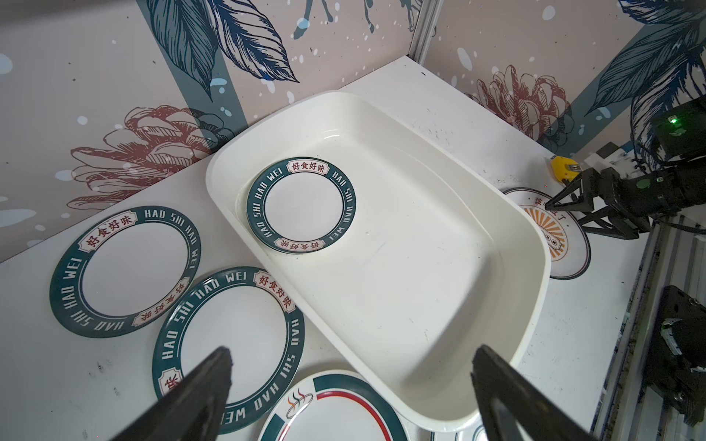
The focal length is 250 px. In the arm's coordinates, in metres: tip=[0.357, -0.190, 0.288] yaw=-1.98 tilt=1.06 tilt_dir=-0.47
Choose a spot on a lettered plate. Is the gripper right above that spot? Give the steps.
Lettered plate: at (236, 311)
Where the gripper would land: (330, 380)
Gap right in the picture ≈ -0.133 m
Gap up in the picture ≈ 0.078 m
Picture right, in the arm's axes = (cos(yaw), sin(yaw)) = (cos(-1.98), sin(-1.98)) = (-0.398, -0.917)
Picture up, in the arm's axes = (-sin(yaw), cos(yaw)) = (0.917, -0.398)
Move = gap right * picture right + gap up * picture up = -0.133 * (-0.398, -0.917) + 0.078 * (0.917, -0.398) = (0.124, 0.091) m
New position = tip + move = (0.357, -0.190) + (0.124, 0.091) = (0.481, -0.099) m
Length of the move = sqrt(0.124^2 + 0.091^2) = 0.154 m
Lined up (within 0.02 m)? 0.154 >= 0.02, so no
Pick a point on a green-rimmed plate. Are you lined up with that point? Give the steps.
Green-rimmed plate: at (302, 195)
Where the gripper would land: (330, 380)
Gap right in the picture ≈ -0.059 m
Gap up in the picture ≈ 0.261 m
Picture right, in the arm's axes = (cos(yaw), sin(yaw)) = (cos(-1.98), sin(-1.98)) = (-0.398, -0.917)
Picture up, in the arm's axes = (-sin(yaw), cos(yaw)) = (0.917, -0.398)
Move = gap right * picture right + gap up * picture up = -0.059 * (-0.398, -0.917) + 0.261 * (0.917, -0.398) = (0.263, -0.050) m
New position = tip + move = (0.357, -0.190) + (0.263, -0.050) = (0.620, -0.240) m
Length of the move = sqrt(0.263^2 + (-0.050)^2) = 0.268 m
Lined up (within 0.02 m)? 0.268 >= 0.02, so no
